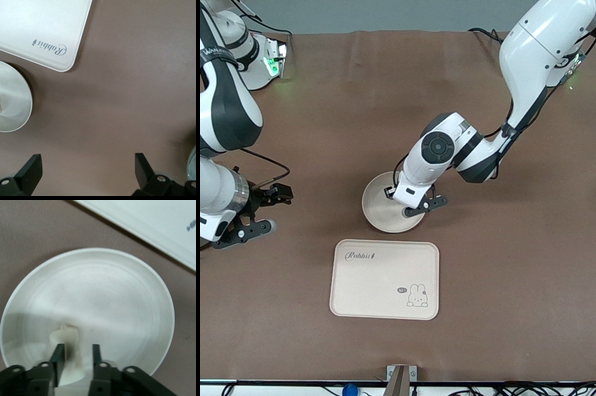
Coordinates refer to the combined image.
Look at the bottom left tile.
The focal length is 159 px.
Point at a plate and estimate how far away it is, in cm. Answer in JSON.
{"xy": [119, 302], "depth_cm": 18.4}
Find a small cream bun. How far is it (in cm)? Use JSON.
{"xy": [66, 338], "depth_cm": 17.3}
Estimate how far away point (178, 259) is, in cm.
18.1
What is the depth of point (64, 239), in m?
0.16
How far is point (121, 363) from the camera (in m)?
0.20
